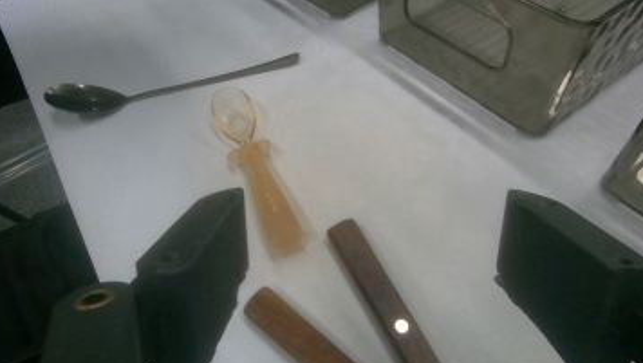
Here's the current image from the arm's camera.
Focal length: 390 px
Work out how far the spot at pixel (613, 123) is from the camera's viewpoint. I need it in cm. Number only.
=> 23.3
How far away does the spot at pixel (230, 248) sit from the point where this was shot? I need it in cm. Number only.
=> 8.9
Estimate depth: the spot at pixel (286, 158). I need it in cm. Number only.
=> 24.8
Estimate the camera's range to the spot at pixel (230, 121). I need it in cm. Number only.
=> 27.4
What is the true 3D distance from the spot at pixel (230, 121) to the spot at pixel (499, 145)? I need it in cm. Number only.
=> 17.6
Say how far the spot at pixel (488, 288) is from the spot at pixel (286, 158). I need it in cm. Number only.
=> 13.7
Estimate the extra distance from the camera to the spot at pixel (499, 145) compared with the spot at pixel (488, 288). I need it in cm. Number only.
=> 5.1
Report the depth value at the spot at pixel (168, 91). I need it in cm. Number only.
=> 30.3
